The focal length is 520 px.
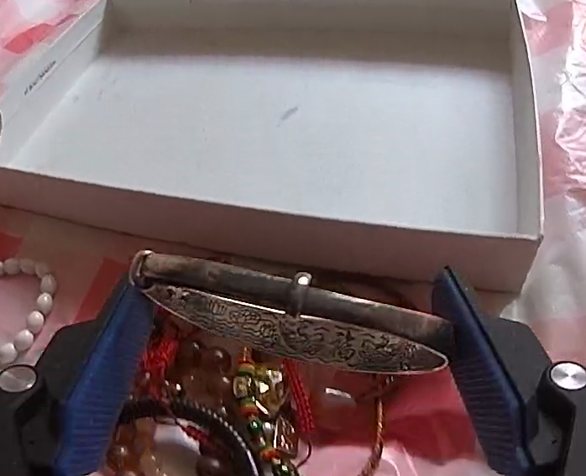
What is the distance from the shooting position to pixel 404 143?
248 mm

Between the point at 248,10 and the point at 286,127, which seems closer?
the point at 286,127

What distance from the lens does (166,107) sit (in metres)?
0.293

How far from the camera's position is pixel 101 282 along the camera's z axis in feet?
0.729

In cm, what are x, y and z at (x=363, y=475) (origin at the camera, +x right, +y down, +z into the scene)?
(2.3, 8.0, 15.8)

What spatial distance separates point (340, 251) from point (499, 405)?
0.398 ft

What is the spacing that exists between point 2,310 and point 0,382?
0.168 m

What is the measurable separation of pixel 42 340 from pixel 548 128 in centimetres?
25.0

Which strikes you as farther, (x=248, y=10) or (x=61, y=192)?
(x=248, y=10)

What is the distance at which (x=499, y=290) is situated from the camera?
19.0 cm

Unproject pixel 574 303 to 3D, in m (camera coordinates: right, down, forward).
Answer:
(0.104, 0.028, 0.172)

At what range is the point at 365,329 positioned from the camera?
0.101 metres

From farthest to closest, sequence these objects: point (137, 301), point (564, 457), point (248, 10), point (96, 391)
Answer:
point (248, 10)
point (137, 301)
point (96, 391)
point (564, 457)

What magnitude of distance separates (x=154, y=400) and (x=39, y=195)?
123 millimetres

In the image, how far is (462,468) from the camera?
15.6cm

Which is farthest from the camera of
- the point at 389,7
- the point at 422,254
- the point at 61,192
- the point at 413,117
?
the point at 389,7

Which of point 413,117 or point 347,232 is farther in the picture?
point 413,117

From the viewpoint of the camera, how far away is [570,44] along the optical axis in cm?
24.8

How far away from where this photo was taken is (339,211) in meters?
0.230

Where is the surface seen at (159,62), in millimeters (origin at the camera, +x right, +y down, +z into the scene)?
(-90, -115, 323)

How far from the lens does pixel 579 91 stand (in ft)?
0.744

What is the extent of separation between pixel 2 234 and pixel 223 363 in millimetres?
147
